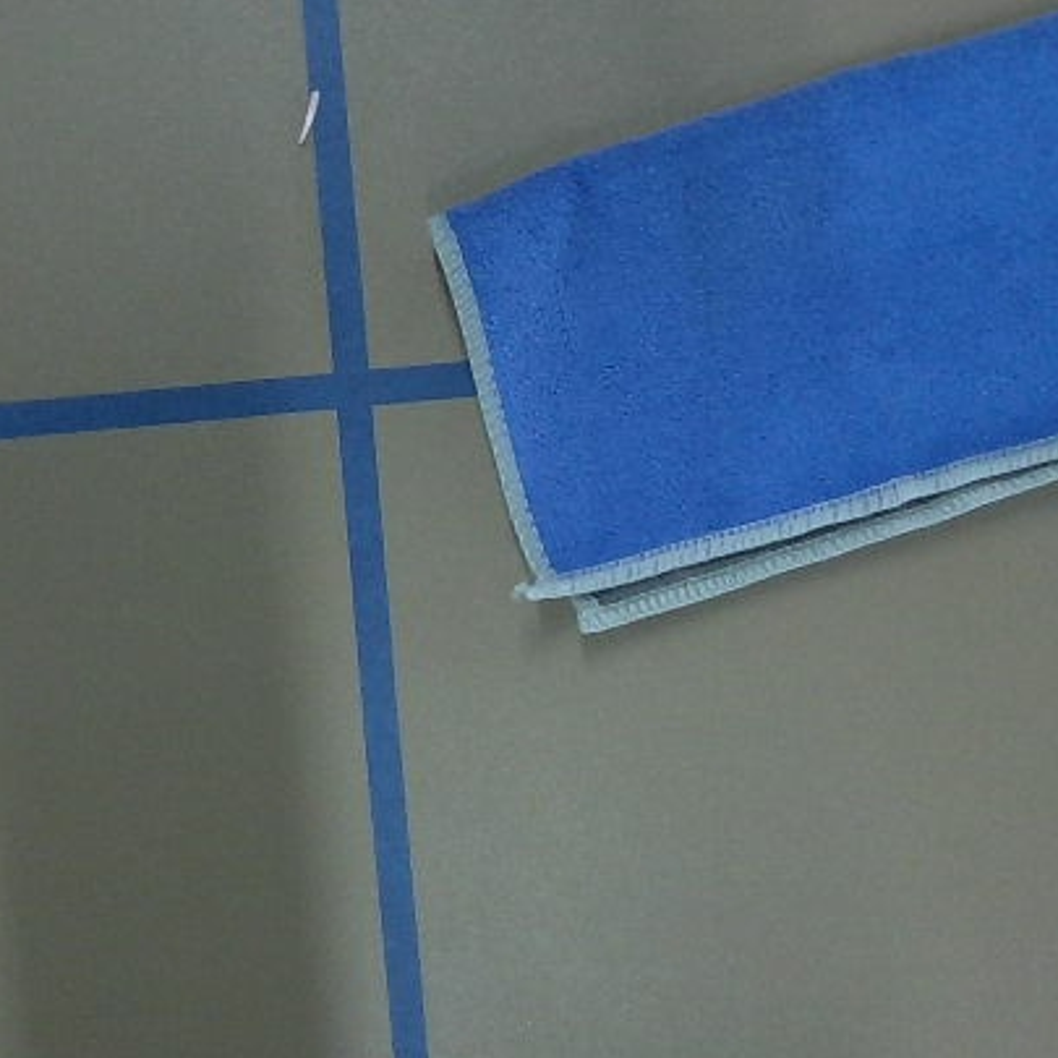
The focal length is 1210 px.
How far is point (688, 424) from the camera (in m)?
0.33
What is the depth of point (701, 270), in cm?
32.3
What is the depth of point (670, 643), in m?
0.34
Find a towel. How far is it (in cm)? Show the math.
Pixel: (894, 286)
Edges: (847, 70), (987, 503)
Apparent span = sqrt((987 - 847)**2 + (503 - 70)**2) = 455 px
Actual span ~ 12.1 cm
Distance from the camera = focal length * actual span / apparent span = 1210 * 12.1 / 455 = 32.2 cm
